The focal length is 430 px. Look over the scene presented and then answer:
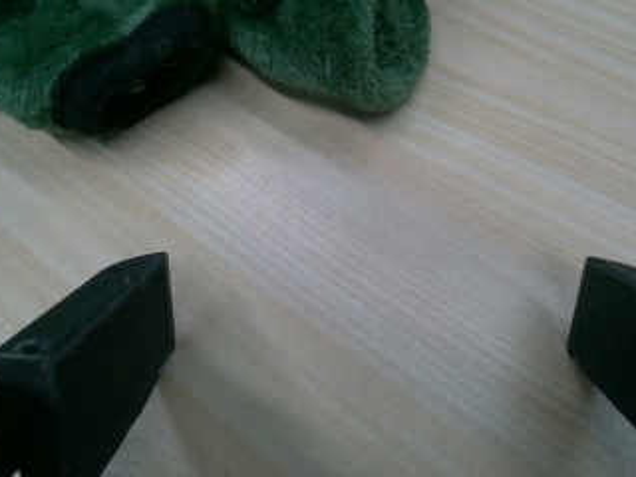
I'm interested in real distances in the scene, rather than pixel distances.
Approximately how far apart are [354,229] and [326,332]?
1.11 inches

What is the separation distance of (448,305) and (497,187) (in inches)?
1.51

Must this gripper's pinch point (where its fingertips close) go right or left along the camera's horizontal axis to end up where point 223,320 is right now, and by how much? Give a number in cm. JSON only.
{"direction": "left", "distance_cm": 3.4}

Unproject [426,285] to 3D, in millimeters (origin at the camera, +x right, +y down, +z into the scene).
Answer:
(27, 11, 105)

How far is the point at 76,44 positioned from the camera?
0.363 feet

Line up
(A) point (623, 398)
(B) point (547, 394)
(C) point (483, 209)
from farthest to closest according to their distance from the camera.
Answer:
1. (C) point (483, 209)
2. (B) point (547, 394)
3. (A) point (623, 398)

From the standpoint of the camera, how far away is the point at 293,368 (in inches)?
3.82

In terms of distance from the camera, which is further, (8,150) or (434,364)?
(8,150)

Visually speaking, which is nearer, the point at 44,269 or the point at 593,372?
the point at 593,372

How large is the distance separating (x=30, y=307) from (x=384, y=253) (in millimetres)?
87

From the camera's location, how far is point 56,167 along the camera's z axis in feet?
0.408

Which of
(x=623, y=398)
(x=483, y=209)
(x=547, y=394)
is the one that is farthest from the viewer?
(x=483, y=209)

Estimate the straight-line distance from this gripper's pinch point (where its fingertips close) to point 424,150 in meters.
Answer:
0.040

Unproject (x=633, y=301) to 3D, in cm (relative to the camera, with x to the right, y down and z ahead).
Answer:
(5.0, 1.0, 6.8)

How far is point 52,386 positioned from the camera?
0.168ft

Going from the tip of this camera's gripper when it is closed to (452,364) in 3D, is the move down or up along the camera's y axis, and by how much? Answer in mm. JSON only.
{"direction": "down", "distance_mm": 22}

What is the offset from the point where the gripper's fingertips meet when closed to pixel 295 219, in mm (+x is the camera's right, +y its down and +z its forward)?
(-17, -11, 3)

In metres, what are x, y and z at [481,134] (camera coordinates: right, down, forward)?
(0.049, -0.031, 0.127)

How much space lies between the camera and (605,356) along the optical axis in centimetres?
7.4

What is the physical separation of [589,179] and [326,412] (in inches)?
3.74

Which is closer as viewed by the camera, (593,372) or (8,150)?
(593,372)

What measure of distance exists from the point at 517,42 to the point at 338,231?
96 mm

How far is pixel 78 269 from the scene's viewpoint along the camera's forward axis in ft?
0.360

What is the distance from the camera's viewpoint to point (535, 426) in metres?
0.090

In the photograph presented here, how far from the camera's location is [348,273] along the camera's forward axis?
0.107 m

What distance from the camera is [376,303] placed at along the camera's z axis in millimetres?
104
